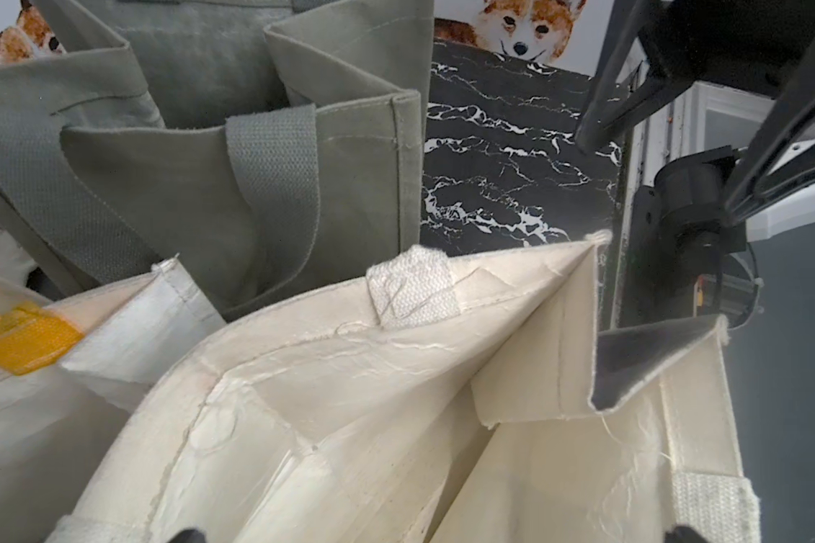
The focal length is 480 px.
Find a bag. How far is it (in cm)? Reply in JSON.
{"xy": [307, 442], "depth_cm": 31.7}
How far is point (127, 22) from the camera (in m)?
0.311
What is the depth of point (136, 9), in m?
0.307
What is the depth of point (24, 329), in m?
0.243
